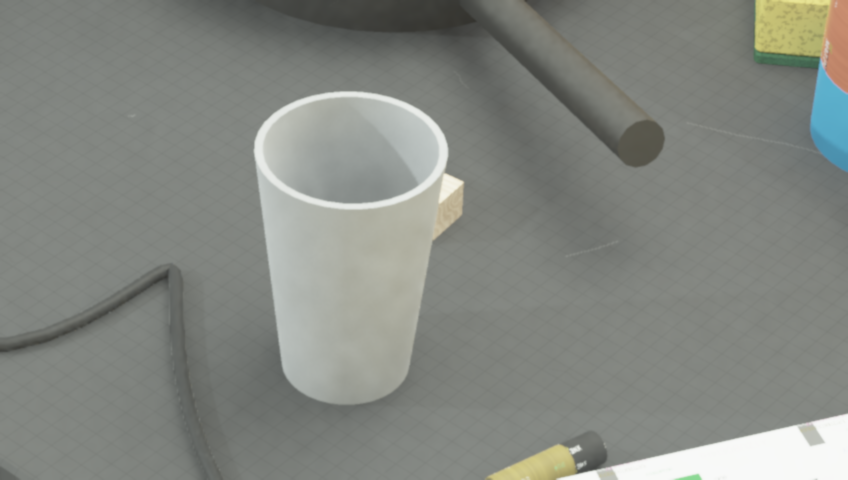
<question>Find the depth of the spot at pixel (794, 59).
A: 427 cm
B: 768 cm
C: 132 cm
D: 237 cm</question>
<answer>C</answer>
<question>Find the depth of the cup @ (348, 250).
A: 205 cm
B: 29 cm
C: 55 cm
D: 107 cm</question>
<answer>D</answer>
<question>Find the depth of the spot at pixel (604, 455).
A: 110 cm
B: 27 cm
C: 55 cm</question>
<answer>A</answer>
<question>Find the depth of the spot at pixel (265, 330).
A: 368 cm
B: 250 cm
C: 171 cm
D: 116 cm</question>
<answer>D</answer>
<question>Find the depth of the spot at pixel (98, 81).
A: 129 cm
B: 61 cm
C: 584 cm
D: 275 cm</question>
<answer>A</answer>
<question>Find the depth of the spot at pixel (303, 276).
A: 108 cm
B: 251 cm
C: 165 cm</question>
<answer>A</answer>
